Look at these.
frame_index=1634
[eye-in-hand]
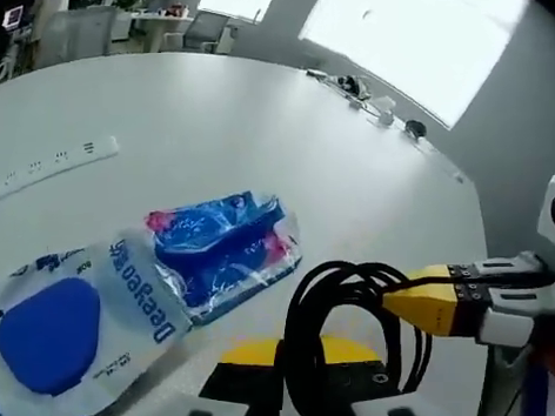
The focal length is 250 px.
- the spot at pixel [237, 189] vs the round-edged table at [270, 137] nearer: spot at pixel [237, 189]
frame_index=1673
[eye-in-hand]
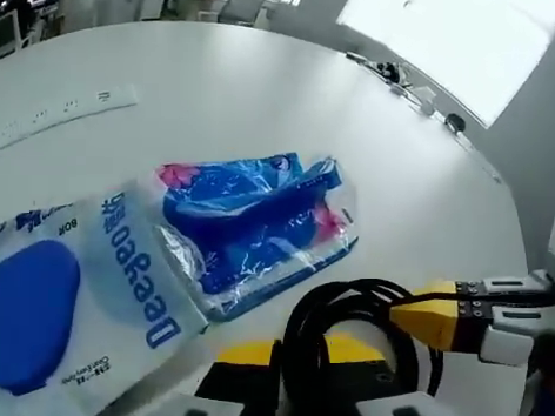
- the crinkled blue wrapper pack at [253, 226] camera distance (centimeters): 15
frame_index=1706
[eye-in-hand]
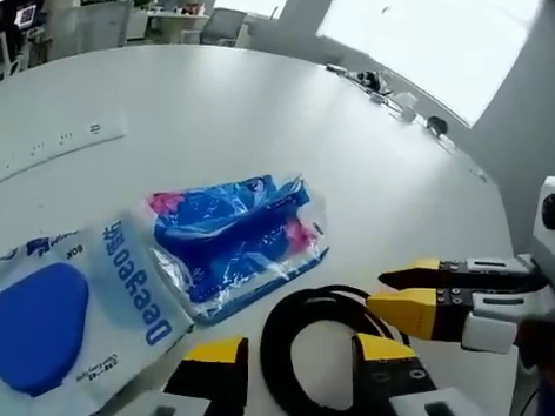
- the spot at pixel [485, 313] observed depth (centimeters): 8
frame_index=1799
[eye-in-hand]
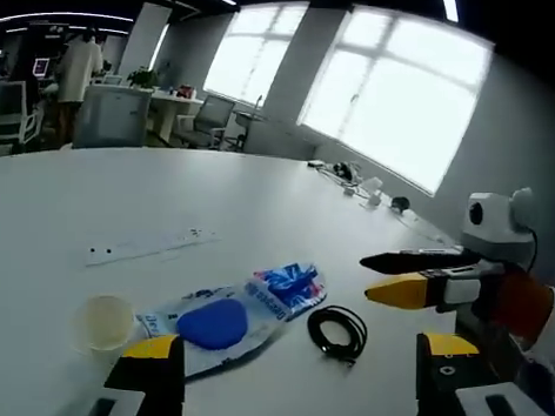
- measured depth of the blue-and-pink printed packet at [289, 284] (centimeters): 43
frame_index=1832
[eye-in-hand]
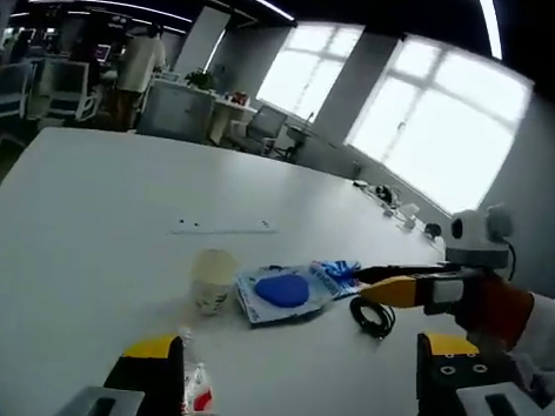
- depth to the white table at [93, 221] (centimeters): 38
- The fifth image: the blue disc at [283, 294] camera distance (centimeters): 42
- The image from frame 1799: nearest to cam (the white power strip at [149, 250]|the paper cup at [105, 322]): paper cup
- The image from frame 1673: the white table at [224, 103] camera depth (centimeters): 27
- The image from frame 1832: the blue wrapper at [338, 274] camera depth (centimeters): 53
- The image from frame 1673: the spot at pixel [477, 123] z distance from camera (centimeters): 136
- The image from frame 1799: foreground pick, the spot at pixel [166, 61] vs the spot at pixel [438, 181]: spot at pixel [438, 181]
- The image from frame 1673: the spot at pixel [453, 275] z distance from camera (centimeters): 22
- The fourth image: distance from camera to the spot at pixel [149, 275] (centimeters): 36
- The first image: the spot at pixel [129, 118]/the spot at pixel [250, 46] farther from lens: spot at pixel [250, 46]
